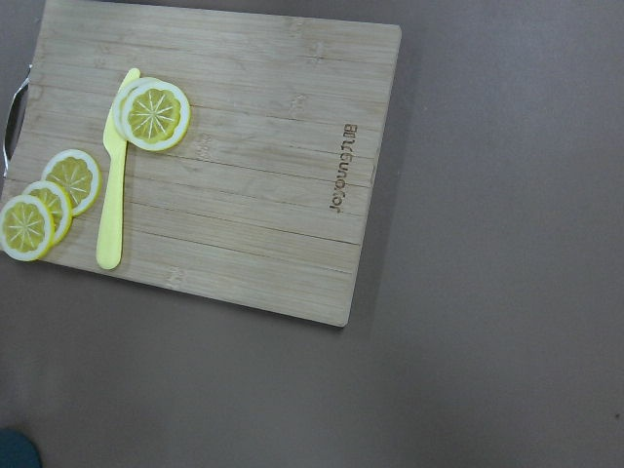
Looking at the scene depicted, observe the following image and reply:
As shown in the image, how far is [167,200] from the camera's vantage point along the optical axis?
1.229 ft

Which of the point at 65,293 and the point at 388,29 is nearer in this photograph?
the point at 388,29

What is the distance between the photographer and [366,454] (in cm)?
34.3

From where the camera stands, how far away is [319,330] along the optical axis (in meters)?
0.36

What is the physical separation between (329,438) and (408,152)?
0.23m

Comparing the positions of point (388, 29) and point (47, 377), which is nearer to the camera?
point (388, 29)

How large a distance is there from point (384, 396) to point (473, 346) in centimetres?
7.6

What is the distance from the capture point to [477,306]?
13.26 inches

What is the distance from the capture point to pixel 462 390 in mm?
334

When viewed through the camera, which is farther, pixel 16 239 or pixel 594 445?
pixel 16 239

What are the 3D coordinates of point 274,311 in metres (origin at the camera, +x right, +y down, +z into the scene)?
(-0.030, 0.061, 0.350)

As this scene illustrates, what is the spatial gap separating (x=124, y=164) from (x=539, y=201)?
33.3 centimetres

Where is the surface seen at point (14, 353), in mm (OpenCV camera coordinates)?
(-271, 110, 408)

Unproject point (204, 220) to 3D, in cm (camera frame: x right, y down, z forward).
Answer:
(-8.9, -1.0, 36.7)

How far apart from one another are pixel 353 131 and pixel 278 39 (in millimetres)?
101

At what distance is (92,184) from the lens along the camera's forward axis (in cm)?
38.5

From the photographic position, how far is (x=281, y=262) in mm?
352

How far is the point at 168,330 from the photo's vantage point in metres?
0.38

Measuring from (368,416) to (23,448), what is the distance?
0.979ft

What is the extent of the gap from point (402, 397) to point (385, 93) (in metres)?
0.23

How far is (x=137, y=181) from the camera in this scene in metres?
0.38
